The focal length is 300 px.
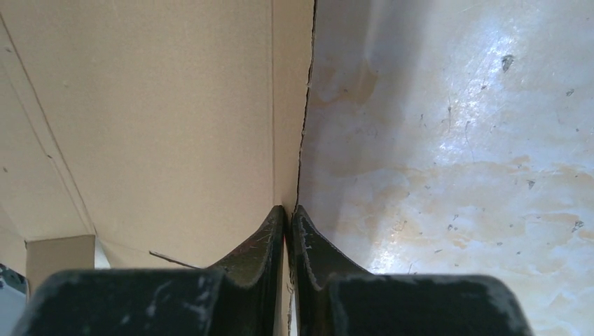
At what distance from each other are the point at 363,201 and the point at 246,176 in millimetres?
70

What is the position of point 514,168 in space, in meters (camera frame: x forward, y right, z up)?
(0.134, 0.097, 0.001)

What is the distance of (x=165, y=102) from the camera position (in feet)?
0.58

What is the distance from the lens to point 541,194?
0.444 ft

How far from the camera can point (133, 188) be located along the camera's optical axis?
223mm

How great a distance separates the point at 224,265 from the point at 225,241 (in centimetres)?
14.9

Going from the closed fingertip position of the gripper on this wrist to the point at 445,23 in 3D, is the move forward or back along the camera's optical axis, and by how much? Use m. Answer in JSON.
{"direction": "back", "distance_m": 0.033}

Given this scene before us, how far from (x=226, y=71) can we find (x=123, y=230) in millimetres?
181

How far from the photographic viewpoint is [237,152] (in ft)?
0.58

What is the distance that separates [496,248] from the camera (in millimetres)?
155

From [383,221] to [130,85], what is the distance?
167mm

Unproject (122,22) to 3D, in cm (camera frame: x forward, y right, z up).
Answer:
(15.9, -9.2, 7.8)

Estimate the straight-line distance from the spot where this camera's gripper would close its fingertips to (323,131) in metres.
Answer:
0.04

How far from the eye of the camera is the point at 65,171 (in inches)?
9.37

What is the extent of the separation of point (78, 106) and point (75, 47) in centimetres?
4.1

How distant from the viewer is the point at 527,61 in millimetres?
113

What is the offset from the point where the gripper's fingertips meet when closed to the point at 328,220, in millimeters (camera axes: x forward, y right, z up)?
(33, 23, -10)

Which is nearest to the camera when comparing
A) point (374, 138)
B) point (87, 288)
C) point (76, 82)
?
point (87, 288)

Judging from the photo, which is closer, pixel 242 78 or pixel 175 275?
pixel 175 275

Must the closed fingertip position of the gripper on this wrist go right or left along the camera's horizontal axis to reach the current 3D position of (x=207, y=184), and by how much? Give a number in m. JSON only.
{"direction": "left", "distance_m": 0.054}

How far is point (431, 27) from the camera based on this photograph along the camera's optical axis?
11.8 cm

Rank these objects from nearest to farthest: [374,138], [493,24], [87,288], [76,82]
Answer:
[87,288], [493,24], [374,138], [76,82]

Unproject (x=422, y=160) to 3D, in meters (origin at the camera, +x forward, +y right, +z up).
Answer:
(0.146, 0.060, 0.005)

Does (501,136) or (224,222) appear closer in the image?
(501,136)

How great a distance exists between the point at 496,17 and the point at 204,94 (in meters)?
0.14

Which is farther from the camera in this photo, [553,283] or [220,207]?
[220,207]

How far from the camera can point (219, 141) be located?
17.7 centimetres
